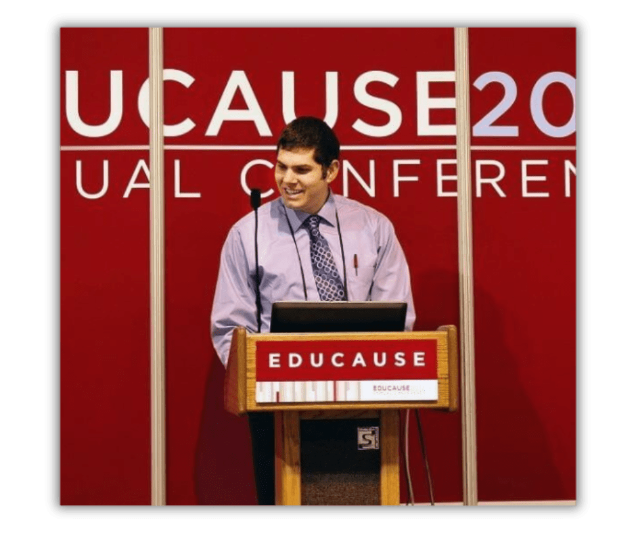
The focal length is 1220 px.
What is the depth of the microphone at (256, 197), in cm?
516.0
